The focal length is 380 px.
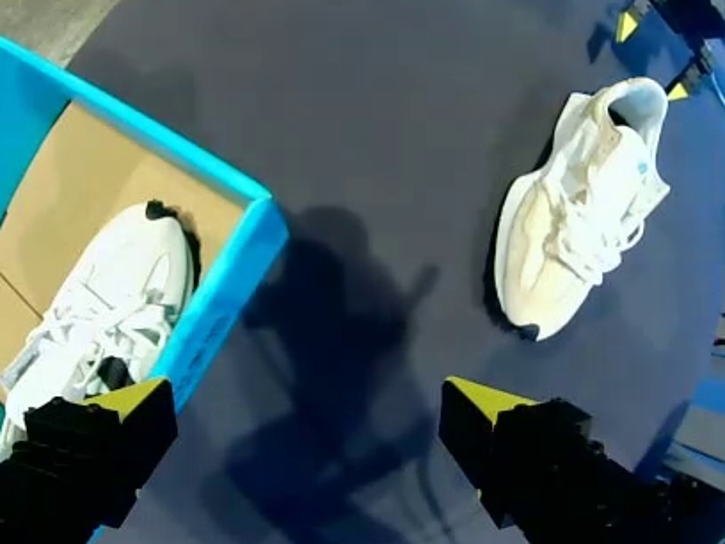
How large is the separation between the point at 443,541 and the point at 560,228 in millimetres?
348

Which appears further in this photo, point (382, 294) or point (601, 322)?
point (601, 322)

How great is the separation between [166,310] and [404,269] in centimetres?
20.0

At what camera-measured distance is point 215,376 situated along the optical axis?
0.309m

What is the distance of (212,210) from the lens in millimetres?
306

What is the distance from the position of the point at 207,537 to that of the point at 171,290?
28.2cm

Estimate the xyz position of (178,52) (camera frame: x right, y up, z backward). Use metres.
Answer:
(-0.183, 0.225, -0.303)

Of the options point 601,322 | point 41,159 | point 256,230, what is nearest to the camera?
point 256,230

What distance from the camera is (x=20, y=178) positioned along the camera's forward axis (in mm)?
269

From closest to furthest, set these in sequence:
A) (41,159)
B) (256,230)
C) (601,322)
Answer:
(256,230), (41,159), (601,322)

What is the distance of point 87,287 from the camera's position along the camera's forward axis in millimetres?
220

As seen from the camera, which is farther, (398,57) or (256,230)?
(398,57)

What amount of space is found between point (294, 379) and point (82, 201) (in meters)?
0.266

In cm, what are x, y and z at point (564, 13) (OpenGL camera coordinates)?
(29.2, 33.6, -36.7)

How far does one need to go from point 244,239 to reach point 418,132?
22.5cm

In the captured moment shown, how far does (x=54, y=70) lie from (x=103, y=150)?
0.138m

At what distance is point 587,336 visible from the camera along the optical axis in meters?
0.361

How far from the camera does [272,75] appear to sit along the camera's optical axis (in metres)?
0.317

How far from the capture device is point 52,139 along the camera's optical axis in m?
0.277

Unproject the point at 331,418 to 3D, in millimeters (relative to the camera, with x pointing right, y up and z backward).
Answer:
(-25, -134, -323)

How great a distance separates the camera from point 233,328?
31.1 centimetres

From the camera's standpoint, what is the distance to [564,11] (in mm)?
367
